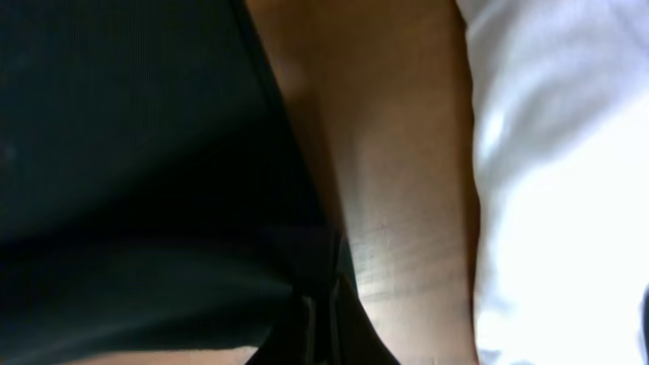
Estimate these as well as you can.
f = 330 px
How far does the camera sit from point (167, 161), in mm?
Around 161 mm.

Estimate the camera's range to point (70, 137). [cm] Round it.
I'd say 16 cm.

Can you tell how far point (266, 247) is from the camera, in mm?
179 mm or so.

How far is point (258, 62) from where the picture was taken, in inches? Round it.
Estimated at 6 in.

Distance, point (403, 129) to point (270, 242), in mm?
About 90 mm.

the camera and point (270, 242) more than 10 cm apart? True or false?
True

